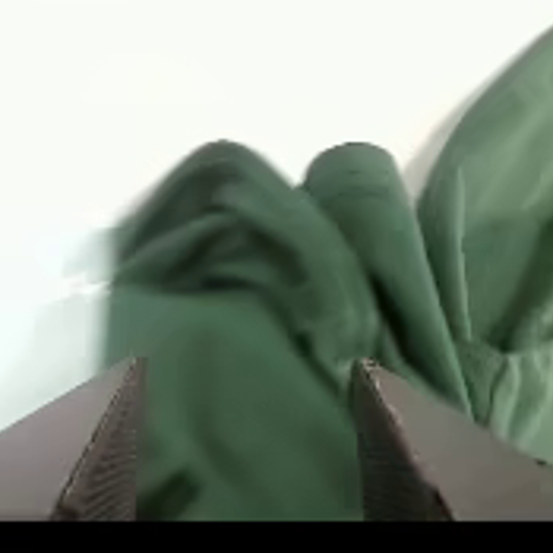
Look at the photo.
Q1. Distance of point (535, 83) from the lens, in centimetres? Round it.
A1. about 36 cm

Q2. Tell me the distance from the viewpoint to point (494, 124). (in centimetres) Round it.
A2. about 35 cm

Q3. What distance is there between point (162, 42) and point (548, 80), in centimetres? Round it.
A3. about 21 cm

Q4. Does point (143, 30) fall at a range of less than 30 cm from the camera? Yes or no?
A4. yes

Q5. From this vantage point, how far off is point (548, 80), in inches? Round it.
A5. about 14 in

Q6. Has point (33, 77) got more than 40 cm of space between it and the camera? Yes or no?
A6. no

